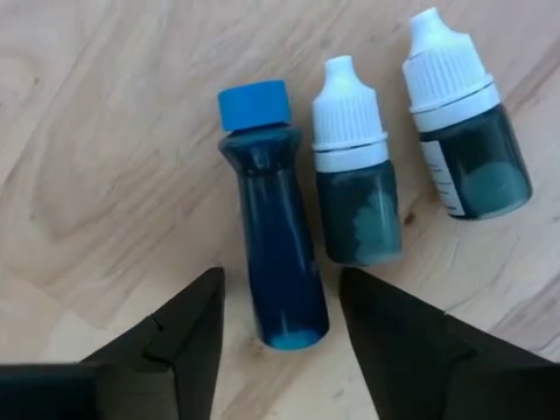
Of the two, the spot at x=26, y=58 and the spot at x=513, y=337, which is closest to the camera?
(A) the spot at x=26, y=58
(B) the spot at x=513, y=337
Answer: A
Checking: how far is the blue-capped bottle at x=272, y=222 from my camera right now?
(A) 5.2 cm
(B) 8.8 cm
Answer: B
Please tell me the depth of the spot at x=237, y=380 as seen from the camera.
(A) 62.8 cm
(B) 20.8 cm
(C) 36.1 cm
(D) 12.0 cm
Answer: D
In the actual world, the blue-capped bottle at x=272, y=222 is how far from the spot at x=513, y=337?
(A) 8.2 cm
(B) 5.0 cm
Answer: A
